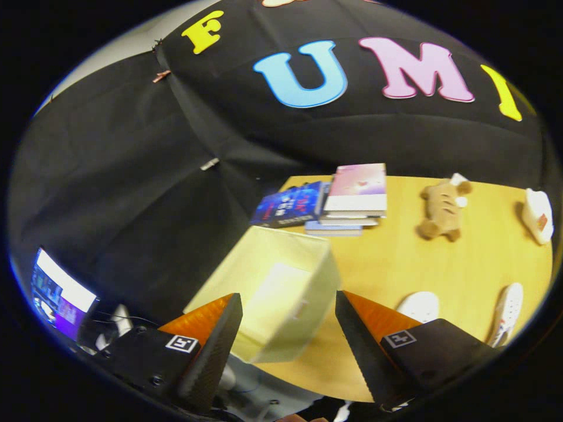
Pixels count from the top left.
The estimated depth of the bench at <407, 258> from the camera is 364 millimeters.
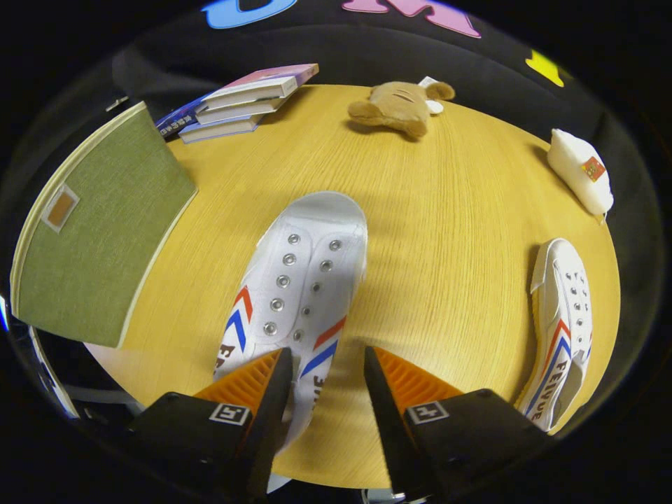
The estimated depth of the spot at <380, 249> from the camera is 207 millimeters.
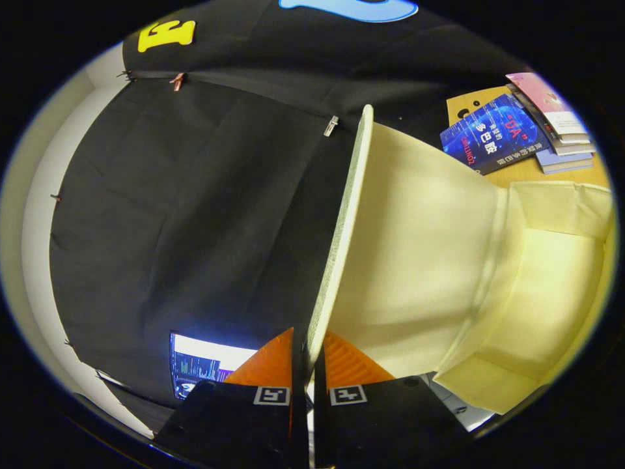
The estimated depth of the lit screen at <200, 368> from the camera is 509 millimeters.
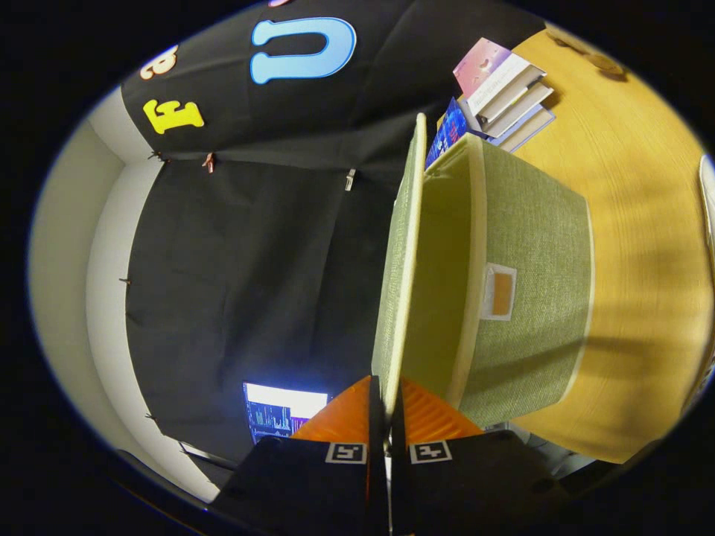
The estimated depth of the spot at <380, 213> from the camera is 966 millimeters.
